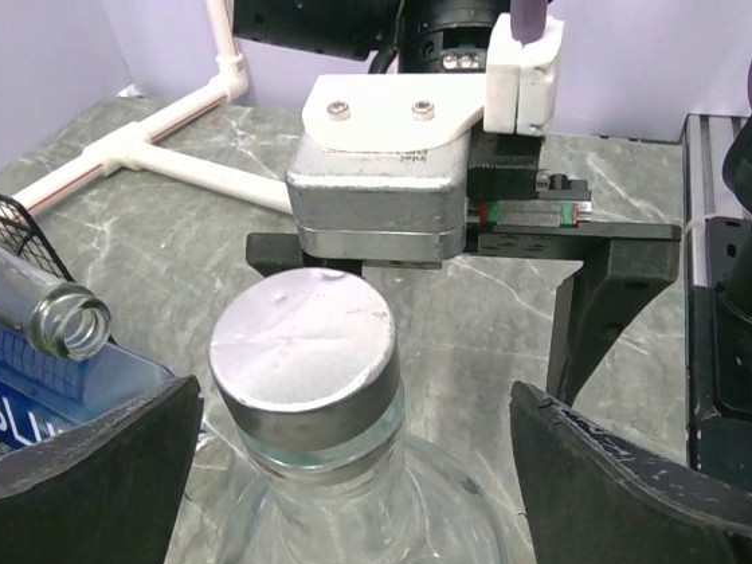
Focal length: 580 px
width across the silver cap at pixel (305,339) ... 3.1 centimetres
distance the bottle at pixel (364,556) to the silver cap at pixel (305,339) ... 6.2 centimetres
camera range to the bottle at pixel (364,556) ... 13.5 centimetres
